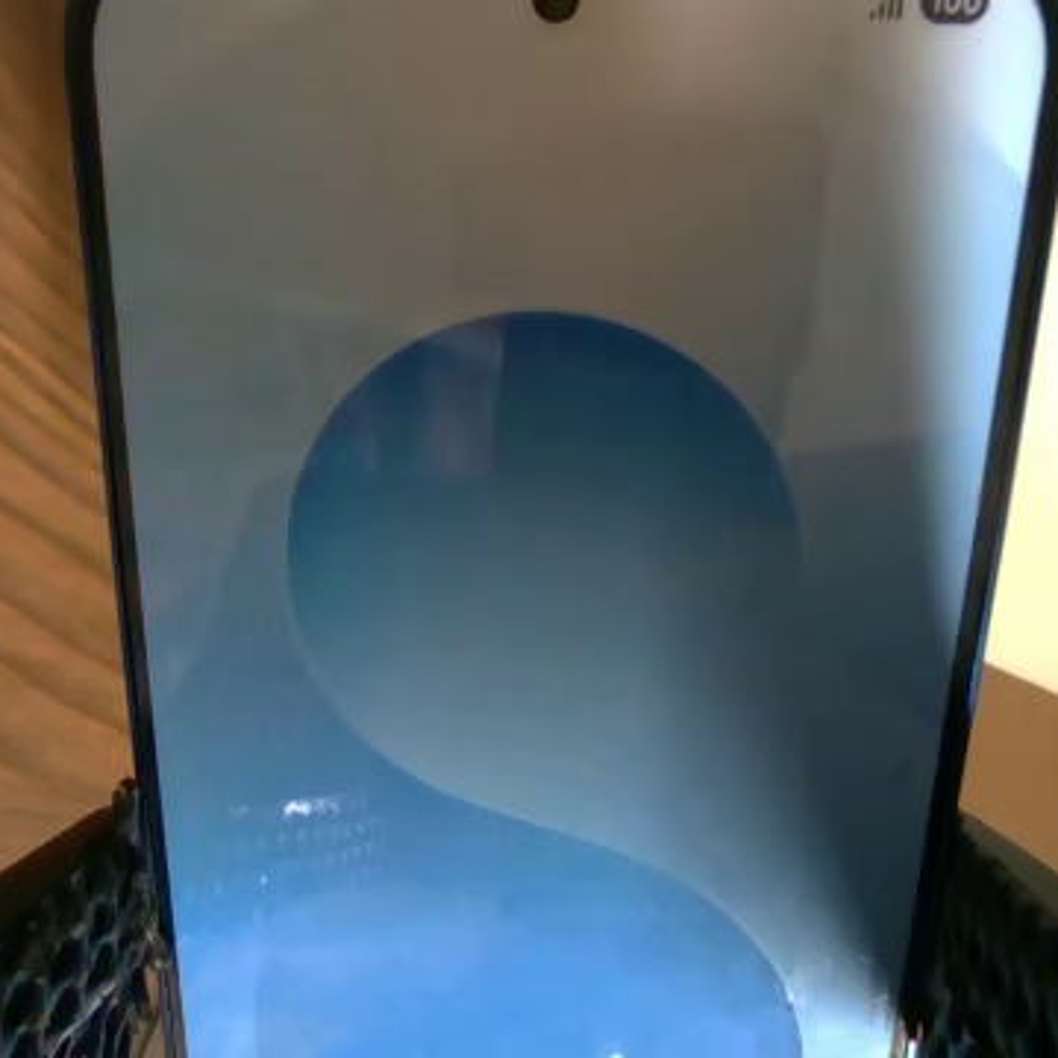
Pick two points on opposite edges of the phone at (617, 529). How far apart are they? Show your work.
Real span ~ 7.4 cm
Endpoints: (113, 529), (1000, 529)
Span in pixels = 1000 - 113 = 887 px
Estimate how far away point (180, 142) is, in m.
0.071
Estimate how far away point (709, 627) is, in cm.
8.1
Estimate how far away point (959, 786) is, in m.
0.085
